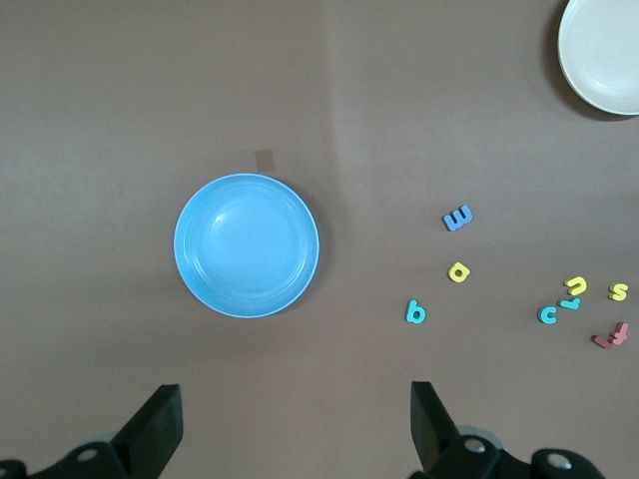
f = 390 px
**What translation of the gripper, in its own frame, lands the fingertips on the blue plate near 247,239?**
left: 3.8 inches, up: 1.4 inches and forward: 15.2 inches

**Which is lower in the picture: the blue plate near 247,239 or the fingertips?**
the fingertips

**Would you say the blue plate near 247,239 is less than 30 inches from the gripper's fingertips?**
yes

